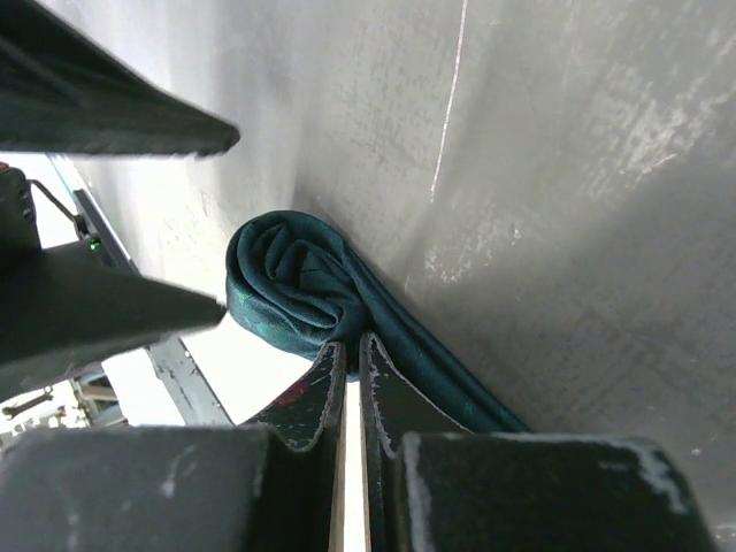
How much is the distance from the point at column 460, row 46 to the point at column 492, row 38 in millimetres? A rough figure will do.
8 mm
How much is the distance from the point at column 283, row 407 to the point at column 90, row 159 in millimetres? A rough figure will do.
453 mm
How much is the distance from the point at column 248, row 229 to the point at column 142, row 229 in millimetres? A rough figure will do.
261 mm
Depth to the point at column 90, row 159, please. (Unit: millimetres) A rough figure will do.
433 mm
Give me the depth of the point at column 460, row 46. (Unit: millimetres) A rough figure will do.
96 mm
